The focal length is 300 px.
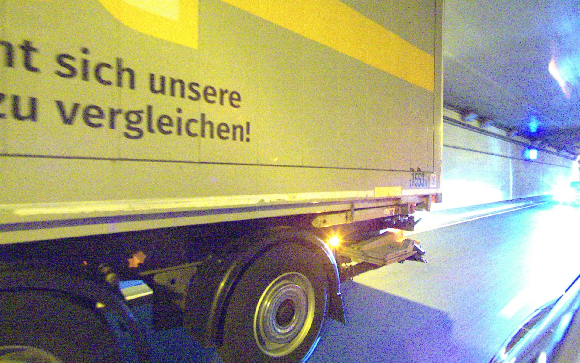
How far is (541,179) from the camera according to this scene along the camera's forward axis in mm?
24698

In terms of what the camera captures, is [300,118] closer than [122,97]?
No

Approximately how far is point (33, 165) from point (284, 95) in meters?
1.33

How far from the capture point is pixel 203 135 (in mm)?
1694

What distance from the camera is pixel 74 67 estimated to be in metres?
1.37

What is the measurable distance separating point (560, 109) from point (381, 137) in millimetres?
16624

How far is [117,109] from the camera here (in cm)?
144

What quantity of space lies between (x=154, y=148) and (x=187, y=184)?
0.78 ft

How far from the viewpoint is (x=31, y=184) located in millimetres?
1255

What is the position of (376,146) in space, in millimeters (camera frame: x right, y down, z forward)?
(857, -284, 2837)

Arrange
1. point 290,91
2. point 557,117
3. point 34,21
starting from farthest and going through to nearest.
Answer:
point 557,117 → point 290,91 → point 34,21

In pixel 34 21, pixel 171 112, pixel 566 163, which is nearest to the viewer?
pixel 34 21

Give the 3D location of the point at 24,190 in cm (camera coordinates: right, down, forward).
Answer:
(-108, 5, 123)

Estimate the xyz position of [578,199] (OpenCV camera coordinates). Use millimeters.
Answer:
(17667, 1226, 18100)

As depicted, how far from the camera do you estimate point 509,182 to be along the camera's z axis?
19.1 metres

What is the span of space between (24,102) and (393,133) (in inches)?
111

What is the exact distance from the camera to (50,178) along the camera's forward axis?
1284mm

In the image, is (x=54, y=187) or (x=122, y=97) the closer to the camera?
(x=54, y=187)

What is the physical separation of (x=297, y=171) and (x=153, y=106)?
108cm

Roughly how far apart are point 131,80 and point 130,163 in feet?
1.27

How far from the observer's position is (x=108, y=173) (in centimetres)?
135

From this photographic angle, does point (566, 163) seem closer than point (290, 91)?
No

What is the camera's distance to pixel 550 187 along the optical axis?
27.0 meters
